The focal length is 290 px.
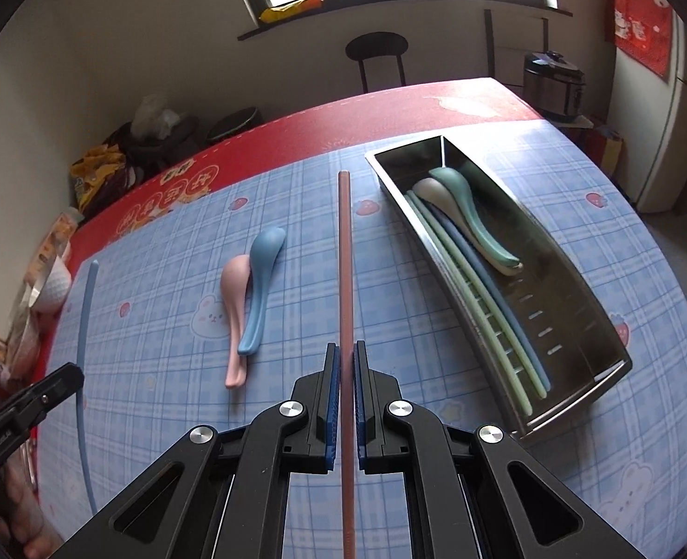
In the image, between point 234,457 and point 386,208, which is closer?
point 234,457

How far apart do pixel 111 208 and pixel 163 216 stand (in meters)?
0.362

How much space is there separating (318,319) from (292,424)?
0.524 ft

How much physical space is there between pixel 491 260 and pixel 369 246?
10.7 cm

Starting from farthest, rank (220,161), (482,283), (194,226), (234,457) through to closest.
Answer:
(220,161), (194,226), (482,283), (234,457)

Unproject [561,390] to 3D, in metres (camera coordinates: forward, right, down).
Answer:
(0.145, 0.151, 0.075)

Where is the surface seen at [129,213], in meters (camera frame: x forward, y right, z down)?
(0.490, -0.470, -0.146)

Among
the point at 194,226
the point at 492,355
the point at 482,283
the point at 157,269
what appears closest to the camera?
the point at 492,355

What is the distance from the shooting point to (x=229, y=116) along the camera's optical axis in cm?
104.2

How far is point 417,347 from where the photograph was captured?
0.642 feet

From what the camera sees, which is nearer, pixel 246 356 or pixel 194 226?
pixel 246 356

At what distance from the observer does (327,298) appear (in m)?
0.238

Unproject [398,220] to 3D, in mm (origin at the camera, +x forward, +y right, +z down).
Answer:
(266, 53, -57)

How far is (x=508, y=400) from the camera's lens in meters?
0.128

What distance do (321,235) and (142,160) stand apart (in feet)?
3.387

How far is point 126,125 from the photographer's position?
0.846m

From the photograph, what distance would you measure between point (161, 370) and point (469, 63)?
1460 mm

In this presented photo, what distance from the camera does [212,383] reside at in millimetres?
220

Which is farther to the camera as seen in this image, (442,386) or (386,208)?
(386,208)

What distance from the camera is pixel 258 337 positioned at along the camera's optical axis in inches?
8.84

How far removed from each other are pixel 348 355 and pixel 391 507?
11.8cm

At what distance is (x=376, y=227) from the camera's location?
268mm

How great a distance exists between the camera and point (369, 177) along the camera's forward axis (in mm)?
314
